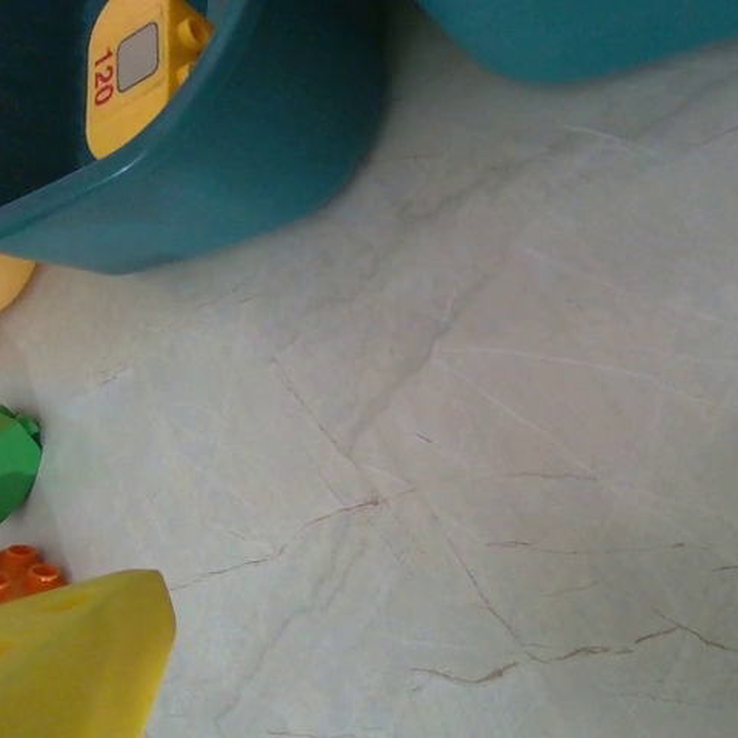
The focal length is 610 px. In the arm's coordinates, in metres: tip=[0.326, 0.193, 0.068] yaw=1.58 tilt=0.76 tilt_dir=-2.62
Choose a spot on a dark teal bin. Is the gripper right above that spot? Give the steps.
Dark teal bin: pixel (266, 145)
Going straight down, the gripper lands at: (568, 559)
Offset right in the picture ≈ -0.059 m
Offset up in the picture ≈ 0.100 m
Picture right, in the arm's axes = (cos(yaw), sin(yaw)) = (cos(1.58), sin(1.58)) = (-0.009, 1.000)
Picture up, in the arm's axes = (-sin(yaw), cos(yaw)) = (-1.000, -0.009)
Move = offset right · picture right + offset up · picture up = -0.059 · (-0.009, 1.000) + 0.100 · (-1.000, -0.009) = (-0.099, -0.060) m
Goal = tip + move = (0.326, 0.193) + (-0.099, -0.060) = (0.227, 0.133) m
Length of the move = √((-0.099)² + (-0.060)²) = 0.116 m
Lined up (within 0.02 m)? 0.116 ≥ 0.02, so no
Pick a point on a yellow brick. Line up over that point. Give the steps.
Yellow brick: pixel (142, 60)
Going straight down, the gripper lands at: (568, 559)
Offset right in the picture ≈ -0.117 m
Offset up in the picture ≈ 0.147 m
Picture right, in the arm's axes = (cos(yaw), sin(yaw)) = (cos(1.58), sin(1.58)) = (-0.009, 1.000)
Picture up, in the arm's axes = (-sin(yaw), cos(yaw)) = (-1.000, -0.009)
Move = offset right · picture right + offset up · picture up = -0.117 · (-0.009, 1.000) + 0.147 · (-1.000, -0.009) = (-0.146, -0.118) m
Goal = tip + move = (0.326, 0.193) + (-0.146, -0.118) = (0.180, 0.075) m
Length of the move = √((-0.146)² + (-0.118)²) = 0.188 m
Already lined up (within 0.02 m)? 0.188 ≥ 0.02, so no
